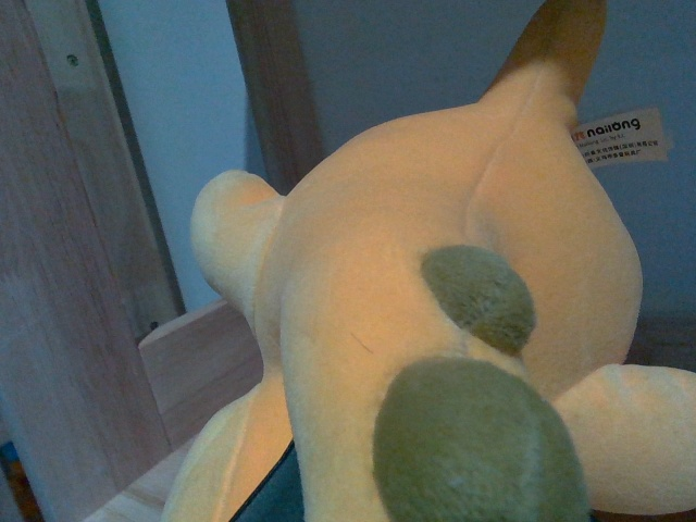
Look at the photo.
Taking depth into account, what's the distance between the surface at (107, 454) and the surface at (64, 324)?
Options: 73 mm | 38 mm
73 mm
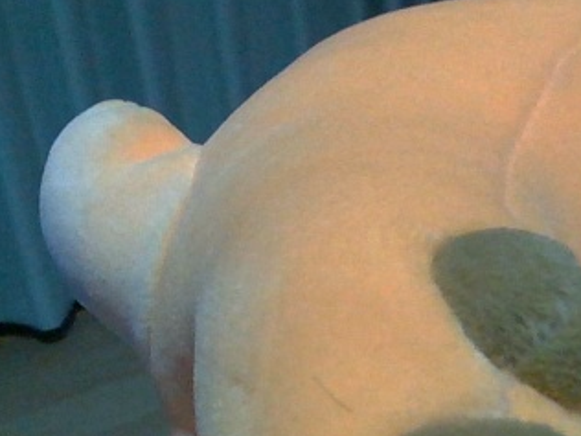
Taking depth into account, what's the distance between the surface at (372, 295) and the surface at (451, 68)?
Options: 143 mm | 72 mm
72 mm
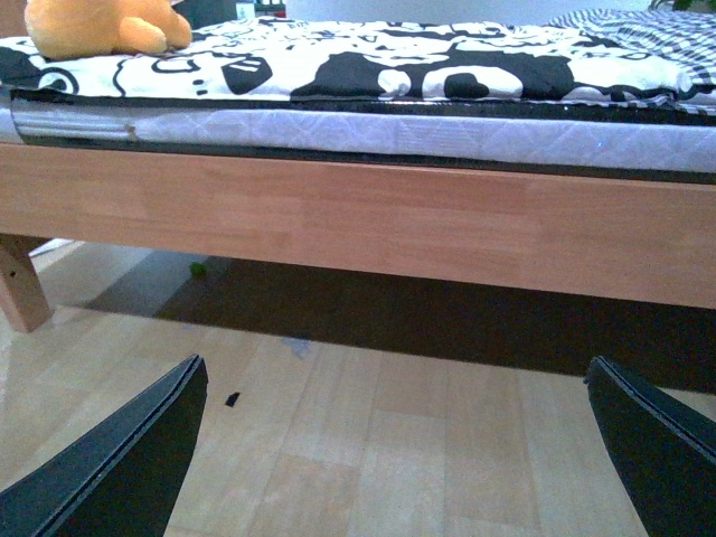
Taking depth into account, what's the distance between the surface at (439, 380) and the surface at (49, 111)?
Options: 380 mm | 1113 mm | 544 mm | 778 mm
778 mm
